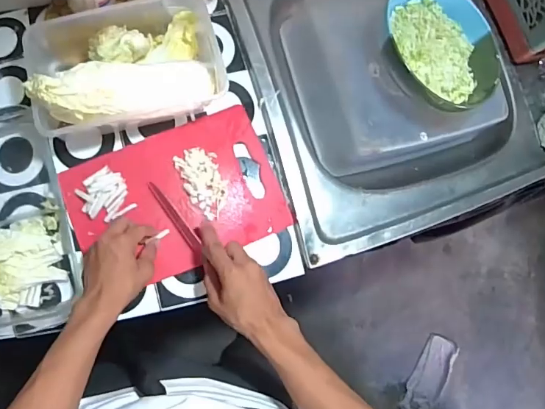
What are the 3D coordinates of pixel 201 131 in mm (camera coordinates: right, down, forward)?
(-96, -99, 606)

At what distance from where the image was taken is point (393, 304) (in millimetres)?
1528

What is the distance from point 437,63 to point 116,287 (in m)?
0.55

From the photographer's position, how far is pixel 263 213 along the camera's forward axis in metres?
0.62

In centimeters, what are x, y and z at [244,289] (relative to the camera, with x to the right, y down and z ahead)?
(-2.9, 9.4, 49.9)

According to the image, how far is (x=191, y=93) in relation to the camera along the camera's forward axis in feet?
1.81

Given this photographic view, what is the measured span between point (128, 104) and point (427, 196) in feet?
1.51

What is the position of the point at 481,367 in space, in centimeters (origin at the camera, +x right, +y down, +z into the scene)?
(87.0, 63.7, 159.1)

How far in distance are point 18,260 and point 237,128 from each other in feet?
1.13

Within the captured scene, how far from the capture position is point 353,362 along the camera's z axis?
150.8 cm

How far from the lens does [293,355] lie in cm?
47.4

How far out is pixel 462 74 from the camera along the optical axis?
635 mm

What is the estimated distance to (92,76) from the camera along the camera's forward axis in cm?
45.7

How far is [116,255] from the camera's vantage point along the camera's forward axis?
0.48 metres

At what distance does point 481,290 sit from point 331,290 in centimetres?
67.8

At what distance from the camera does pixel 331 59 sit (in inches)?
25.51
